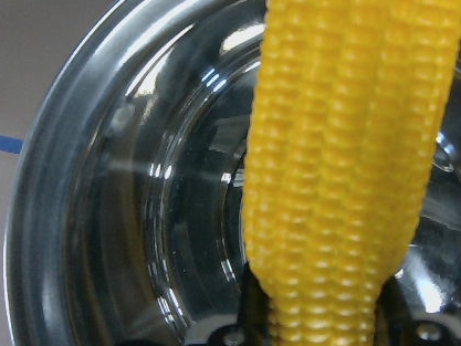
**Question:** what sideways move puts the gripper in line with the corn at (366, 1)? Give it in m. Use a full sentence.
**Answer:** The left/right gap between the gripper fingers and the corn measures 0.009 metres to the right.

**Question:** Tell me whether the corn is above or below the gripper axis in the wrist view, and how far. Give it in m. Use a full sentence.
**Answer:** The gripper's vertical error to the corn, expressed in its own frame, is 0.086 metres up.

